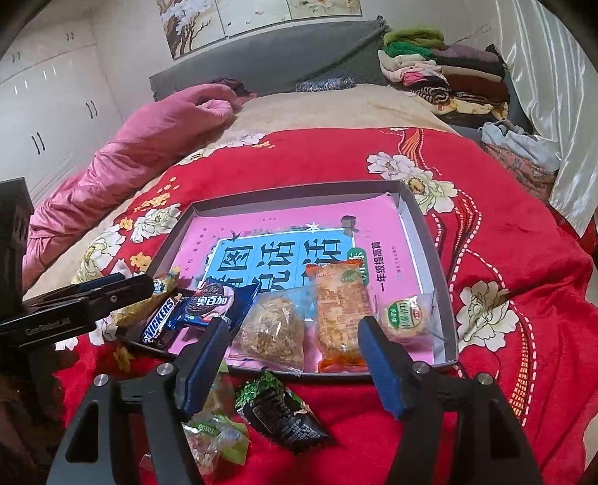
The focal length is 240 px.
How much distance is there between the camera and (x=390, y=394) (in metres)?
0.068

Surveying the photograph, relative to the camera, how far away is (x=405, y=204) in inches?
10.18

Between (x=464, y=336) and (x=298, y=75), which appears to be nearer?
(x=464, y=336)

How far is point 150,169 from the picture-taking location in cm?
63.1

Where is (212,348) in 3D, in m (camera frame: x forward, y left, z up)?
(0.089, 0.037, -0.045)

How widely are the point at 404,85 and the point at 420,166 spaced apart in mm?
1298

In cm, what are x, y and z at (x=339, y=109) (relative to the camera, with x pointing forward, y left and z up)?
(79.0, -15.5, 50.6)

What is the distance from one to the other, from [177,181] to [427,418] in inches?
22.53

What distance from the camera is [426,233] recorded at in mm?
205

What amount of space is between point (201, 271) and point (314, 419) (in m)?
0.205

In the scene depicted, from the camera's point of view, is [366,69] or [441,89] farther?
[366,69]

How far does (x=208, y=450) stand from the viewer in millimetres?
99

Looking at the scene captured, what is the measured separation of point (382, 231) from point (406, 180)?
11.8 centimetres

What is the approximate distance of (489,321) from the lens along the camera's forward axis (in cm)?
15.9

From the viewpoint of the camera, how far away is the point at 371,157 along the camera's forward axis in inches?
15.48

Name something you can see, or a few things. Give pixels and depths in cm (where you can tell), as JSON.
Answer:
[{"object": "dark green packet", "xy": [282, 409], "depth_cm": 11.7}, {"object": "grey tray", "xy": [421, 235], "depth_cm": 21.4}, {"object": "round green-labelled cake", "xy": [401, 316], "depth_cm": 15.1}, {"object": "pink quilt", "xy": [142, 150], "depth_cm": 58.8}, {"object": "clear crumbly snack bag", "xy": [272, 330]}, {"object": "orange cracker pack", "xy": [339, 309], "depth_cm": 16.6}]

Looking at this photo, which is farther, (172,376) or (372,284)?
(372,284)

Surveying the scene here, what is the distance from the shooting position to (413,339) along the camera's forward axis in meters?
0.142
